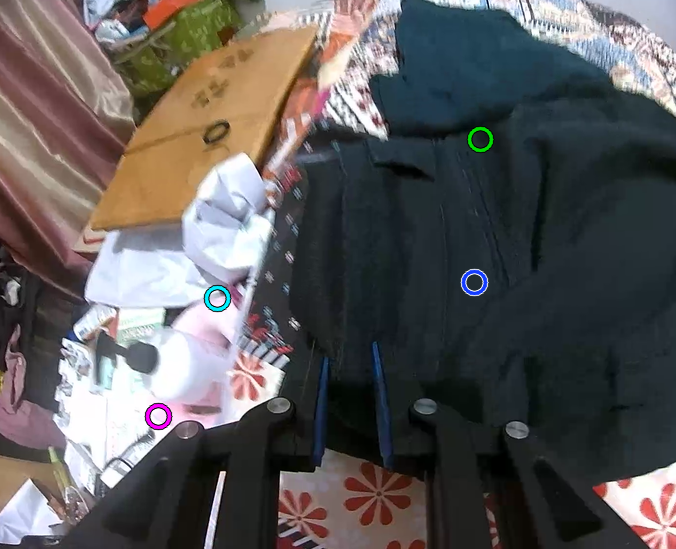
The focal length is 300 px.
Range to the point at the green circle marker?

18.3 cm.

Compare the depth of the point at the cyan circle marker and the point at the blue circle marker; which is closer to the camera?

The point at the blue circle marker.

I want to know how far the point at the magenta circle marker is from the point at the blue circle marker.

39.1 cm.

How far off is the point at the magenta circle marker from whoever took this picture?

30.8 cm.

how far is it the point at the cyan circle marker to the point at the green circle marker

31.4 cm.

